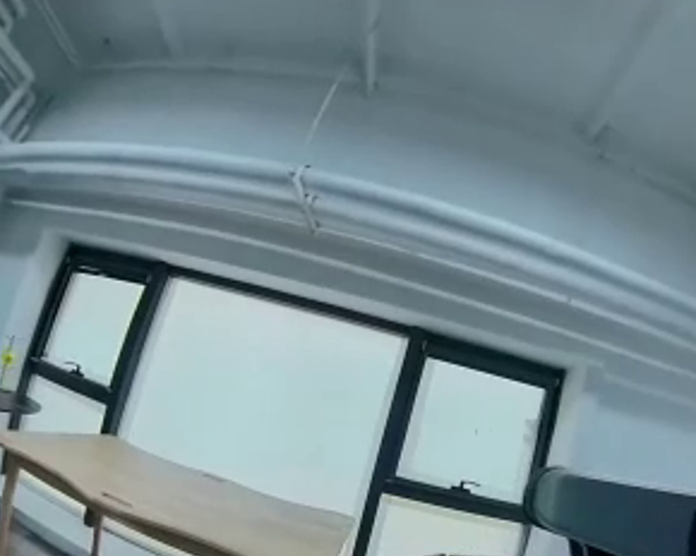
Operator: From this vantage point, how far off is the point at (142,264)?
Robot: Looks like 2614 millimetres.
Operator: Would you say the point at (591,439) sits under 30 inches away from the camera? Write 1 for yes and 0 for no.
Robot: 0
